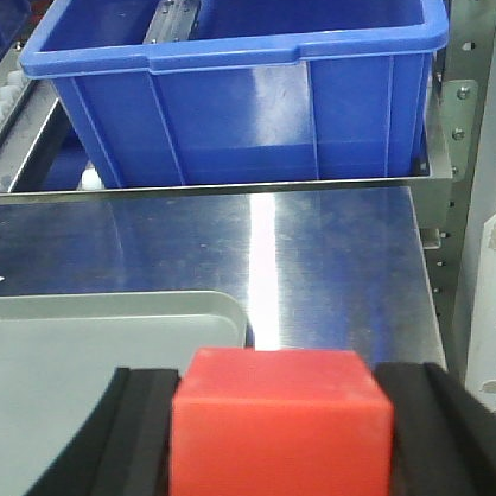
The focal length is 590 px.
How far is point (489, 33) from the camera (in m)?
0.698
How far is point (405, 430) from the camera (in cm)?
9.2
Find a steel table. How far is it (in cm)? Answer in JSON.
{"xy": [191, 243], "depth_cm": 49.4}
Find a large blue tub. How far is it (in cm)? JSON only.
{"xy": [240, 88], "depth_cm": 49.8}
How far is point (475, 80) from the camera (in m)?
0.689
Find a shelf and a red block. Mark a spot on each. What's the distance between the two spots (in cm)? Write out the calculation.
Shelf: at (252, 190), depth ~ 53.1 cm
Red block: at (277, 457), depth ~ 8.9 cm
Difference in the image plane ~ 8.6 cm
Depth difference = 53.1 - 8.9 = 44.2 cm
Distance = sqrt(difference in the image plane**2 + depth difference**2) = sqrt(8.6**2 + 44.2**2) = 45.0 cm
